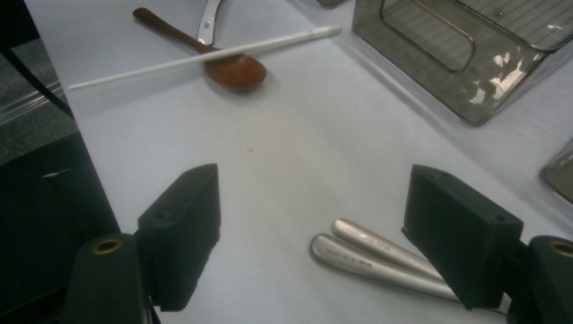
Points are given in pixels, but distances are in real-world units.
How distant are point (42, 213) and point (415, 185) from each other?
0.271 meters

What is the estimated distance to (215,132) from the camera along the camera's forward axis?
23.9cm

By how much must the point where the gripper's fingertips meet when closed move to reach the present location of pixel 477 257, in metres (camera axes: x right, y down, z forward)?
(0.037, 0.016, -0.043)

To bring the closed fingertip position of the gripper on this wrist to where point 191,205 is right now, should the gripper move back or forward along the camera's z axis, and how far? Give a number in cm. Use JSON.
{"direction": "back", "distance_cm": 3.7}

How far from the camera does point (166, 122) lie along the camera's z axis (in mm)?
246

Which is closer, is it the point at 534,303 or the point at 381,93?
the point at 534,303

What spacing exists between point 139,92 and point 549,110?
0.345m

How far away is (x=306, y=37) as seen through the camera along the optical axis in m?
0.284

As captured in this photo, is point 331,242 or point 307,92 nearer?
point 331,242

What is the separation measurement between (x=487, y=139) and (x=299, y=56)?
0.172m

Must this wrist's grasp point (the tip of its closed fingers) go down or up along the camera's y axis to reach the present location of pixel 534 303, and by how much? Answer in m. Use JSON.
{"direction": "down", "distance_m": 0.021}

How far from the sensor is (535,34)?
0.894 ft

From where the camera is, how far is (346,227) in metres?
0.196

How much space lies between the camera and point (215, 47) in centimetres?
27.1

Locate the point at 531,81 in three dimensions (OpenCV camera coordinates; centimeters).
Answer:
(17.5, -5.7, 20.7)

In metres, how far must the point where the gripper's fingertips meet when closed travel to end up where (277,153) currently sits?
0.117

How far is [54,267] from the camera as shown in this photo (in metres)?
0.208

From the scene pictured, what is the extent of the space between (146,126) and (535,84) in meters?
0.325

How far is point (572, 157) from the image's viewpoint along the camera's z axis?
185 mm

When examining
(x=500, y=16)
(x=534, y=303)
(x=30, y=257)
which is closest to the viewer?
(x=534, y=303)

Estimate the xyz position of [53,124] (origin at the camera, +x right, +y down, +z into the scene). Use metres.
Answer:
(-0.787, -0.127, 0.985)

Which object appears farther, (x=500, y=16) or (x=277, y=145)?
(x=500, y=16)

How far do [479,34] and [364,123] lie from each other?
93 millimetres

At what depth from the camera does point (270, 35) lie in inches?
11.43

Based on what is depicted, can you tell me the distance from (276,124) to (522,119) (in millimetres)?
196

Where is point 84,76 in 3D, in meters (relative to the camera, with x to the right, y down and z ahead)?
(-0.190, -0.081, 0.275)

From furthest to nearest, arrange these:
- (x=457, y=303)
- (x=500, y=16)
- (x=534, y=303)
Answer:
1. (x=500, y=16)
2. (x=457, y=303)
3. (x=534, y=303)
